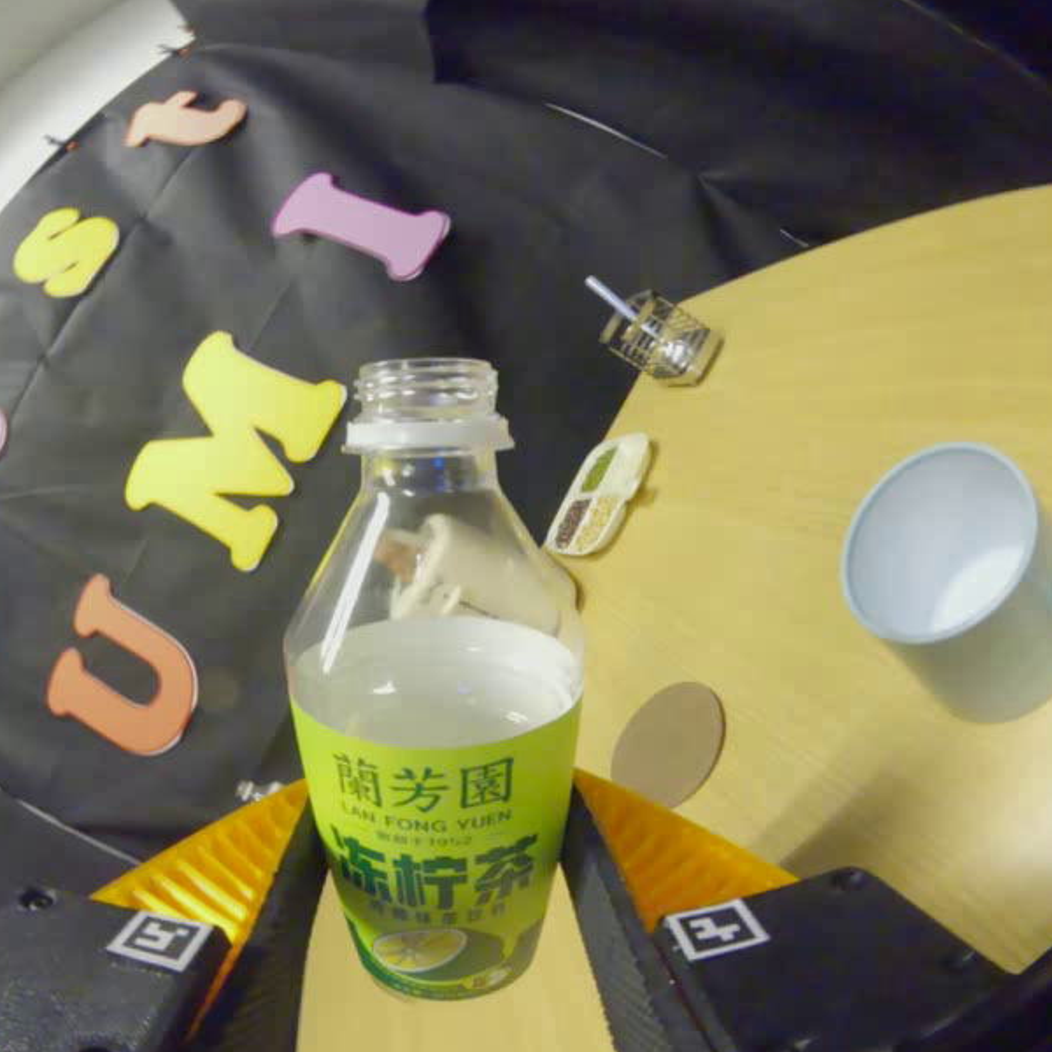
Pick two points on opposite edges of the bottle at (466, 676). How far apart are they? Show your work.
True span ~ 5.5 cm
Endpoints: (290, 687), (582, 669)
Apparent span = sqrt((582 - 290)**2 + (687 - 669)**2) = 293 px
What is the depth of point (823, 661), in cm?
22.5
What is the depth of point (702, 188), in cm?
72.1
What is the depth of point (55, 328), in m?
0.766
